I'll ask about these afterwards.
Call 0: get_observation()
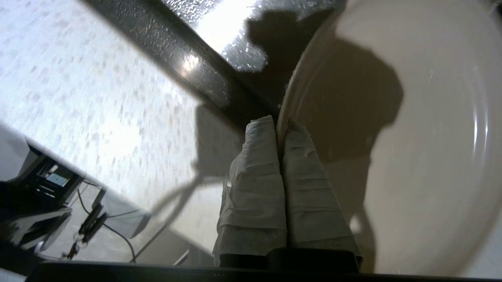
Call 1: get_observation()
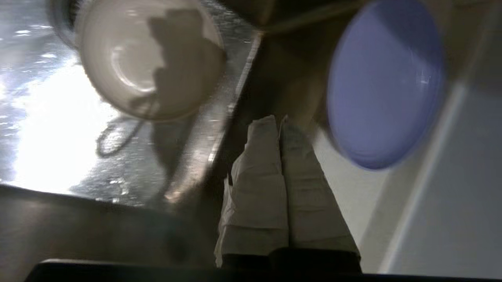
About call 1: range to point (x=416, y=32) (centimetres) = 31.6
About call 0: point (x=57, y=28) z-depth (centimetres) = 14.4
